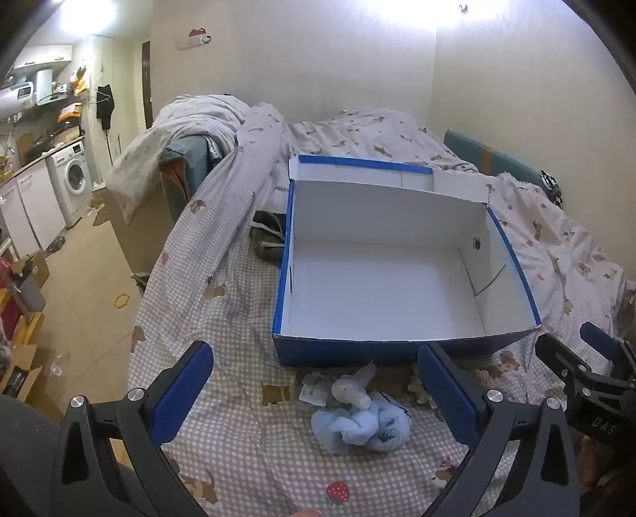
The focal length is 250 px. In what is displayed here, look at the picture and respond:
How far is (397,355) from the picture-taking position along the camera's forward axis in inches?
9.52

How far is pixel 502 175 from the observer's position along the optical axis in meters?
0.893

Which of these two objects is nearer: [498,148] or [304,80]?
[498,148]

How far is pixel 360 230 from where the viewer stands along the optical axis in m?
0.401

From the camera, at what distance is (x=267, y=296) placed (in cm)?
38.1

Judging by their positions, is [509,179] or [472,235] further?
[509,179]

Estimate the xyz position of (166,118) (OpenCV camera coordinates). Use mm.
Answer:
(-632, -645, 748)

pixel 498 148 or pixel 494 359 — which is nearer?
pixel 494 359

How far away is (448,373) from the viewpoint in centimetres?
7.7

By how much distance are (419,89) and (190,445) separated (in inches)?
87.93

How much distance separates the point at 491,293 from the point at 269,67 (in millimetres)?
1743

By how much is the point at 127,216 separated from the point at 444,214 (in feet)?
2.793

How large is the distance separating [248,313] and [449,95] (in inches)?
77.47

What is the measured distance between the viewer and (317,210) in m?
0.368

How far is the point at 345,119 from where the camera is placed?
1261mm

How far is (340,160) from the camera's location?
53.3cm

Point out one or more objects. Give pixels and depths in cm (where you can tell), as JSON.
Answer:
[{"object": "floor", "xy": [88, 286]}, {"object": "rumpled duvet", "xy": [358, 131], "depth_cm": 113.7}, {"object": "open blue box", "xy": [398, 352], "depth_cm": 23.3}, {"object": "light blue soft toy", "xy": [362, 424], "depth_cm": 18.7}, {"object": "washing machine", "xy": [74, 175]}]

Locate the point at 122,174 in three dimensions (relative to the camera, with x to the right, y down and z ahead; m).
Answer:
(-0.628, -0.314, 0.568)
